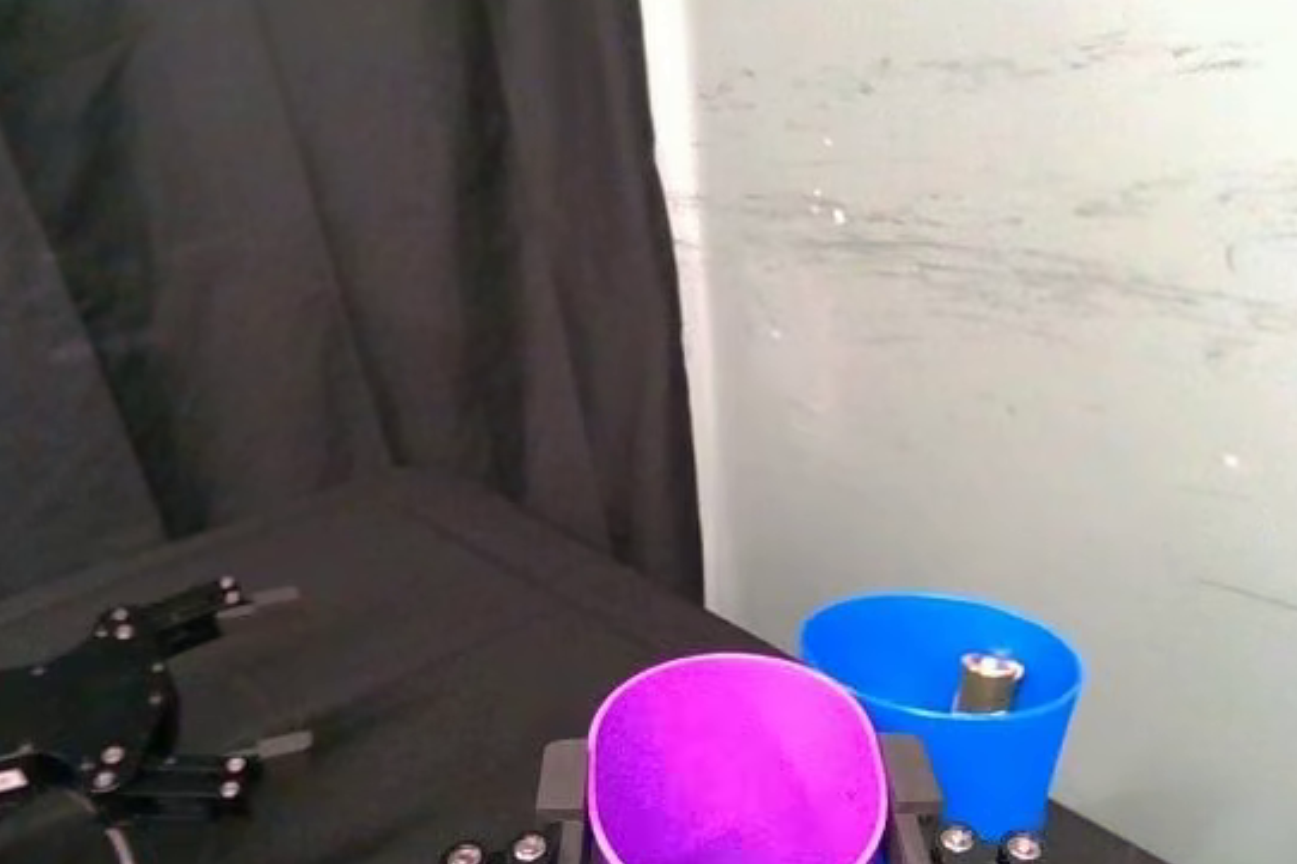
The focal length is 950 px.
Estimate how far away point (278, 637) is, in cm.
61.2
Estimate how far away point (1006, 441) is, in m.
0.717
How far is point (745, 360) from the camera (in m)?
0.927
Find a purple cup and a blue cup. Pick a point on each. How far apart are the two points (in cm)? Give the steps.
Purple cup: at (738, 800), depth ~ 17.5 cm
Blue cup: at (891, 647), depth ~ 24.2 cm
Offset in the image plane ~ 4.7 cm
Depth offset = 24.2 - 17.5 = 6.7 cm
Total distance = sqrt(offset in the image plane**2 + depth offset**2) = sqrt(4.7**2 + 6.7**2) = 8.2 cm
